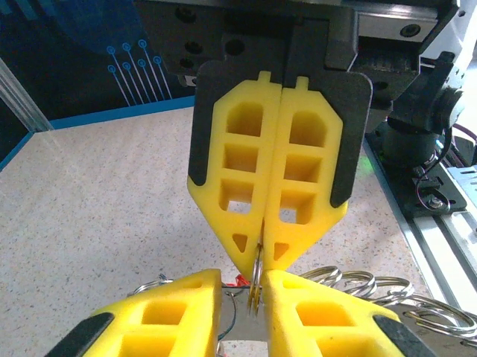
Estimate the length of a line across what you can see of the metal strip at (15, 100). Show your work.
Real size ≈ 5.2 cm
Endpoints: (9, 106), (27, 92)
Size in the image = √((27 − 9)² + (106 − 92)²) = 23 px
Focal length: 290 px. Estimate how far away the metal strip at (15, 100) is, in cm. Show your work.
Distance from the camera = focal length × real size ÷ size in the image = 290 × 5.2 ÷ 23 = 65.6 cm
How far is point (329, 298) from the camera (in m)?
0.071
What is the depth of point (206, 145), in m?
0.089
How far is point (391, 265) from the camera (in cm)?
30.6
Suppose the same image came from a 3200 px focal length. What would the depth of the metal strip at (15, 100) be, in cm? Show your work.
Distance from the camera = focal length × real size ÷ size in the image = 3200 × 5.2 ÷ 23 = 723.5 cm
